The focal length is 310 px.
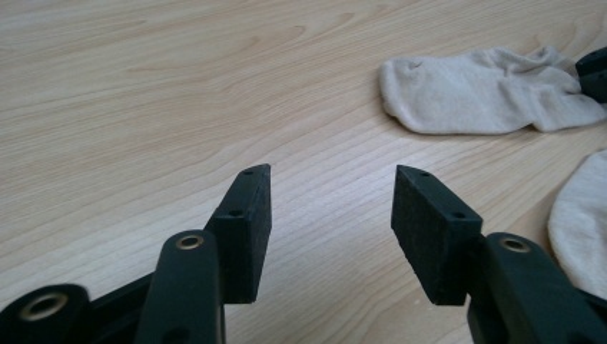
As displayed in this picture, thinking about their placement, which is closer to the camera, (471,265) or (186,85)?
(471,265)

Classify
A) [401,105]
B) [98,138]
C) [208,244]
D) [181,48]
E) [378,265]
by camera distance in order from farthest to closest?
[181,48] → [401,105] → [98,138] → [378,265] → [208,244]

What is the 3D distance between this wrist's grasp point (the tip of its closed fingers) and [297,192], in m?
0.063

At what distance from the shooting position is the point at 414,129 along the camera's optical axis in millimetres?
205

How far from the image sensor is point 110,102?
8.03 inches

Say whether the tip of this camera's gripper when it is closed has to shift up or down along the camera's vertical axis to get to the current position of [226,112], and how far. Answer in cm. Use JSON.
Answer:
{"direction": "up", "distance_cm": 4.7}

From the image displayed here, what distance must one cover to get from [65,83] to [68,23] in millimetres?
73

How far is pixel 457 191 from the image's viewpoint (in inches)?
7.13

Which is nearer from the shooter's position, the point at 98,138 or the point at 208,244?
the point at 208,244

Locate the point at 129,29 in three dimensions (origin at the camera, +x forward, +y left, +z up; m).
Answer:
(0.248, 0.140, 0.115)

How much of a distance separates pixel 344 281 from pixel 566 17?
335mm

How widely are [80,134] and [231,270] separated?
0.169 metres

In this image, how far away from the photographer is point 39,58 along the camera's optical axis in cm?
22.2

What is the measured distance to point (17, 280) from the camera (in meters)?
0.142

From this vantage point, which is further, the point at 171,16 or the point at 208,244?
the point at 171,16

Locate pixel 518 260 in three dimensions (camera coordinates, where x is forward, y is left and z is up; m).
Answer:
(0.062, -0.044, -0.018)

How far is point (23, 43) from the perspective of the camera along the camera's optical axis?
22.9cm

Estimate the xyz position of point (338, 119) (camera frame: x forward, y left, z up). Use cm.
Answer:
(20.7, -2.3, 3.5)

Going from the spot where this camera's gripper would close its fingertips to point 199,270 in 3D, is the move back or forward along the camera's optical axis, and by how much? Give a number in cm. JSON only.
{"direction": "back", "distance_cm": 5.2}

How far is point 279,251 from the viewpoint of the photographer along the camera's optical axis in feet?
0.514

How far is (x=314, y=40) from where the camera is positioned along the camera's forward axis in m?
0.253

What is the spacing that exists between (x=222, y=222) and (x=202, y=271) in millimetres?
16

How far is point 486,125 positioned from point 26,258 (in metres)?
0.275

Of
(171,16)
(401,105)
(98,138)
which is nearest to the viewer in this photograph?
(98,138)

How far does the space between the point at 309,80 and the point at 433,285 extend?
0.583 feet

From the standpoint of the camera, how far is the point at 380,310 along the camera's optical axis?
0.471 feet

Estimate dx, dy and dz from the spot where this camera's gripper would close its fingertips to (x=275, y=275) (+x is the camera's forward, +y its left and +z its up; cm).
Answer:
(3.6, 2.3, -4.2)
